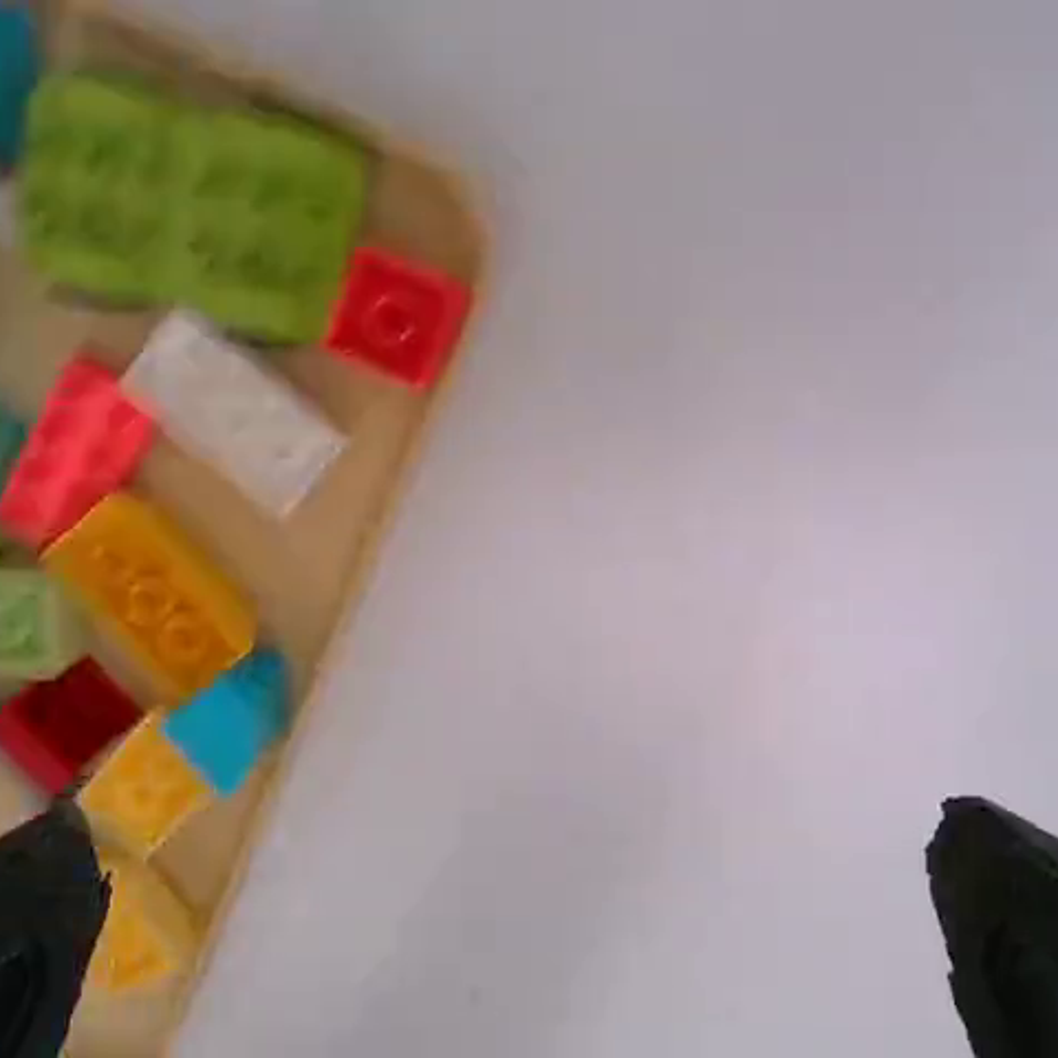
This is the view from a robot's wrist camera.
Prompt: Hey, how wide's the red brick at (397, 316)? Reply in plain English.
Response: The red brick at (397, 316): about 3.4 cm.

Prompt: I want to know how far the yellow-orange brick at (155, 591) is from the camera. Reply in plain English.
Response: The depth is 27.0 cm.

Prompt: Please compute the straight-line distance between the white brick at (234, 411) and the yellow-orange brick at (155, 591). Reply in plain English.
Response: Around 6.3 cm, point to point.

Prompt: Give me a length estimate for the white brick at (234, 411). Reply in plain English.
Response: That's around 6.6 cm.

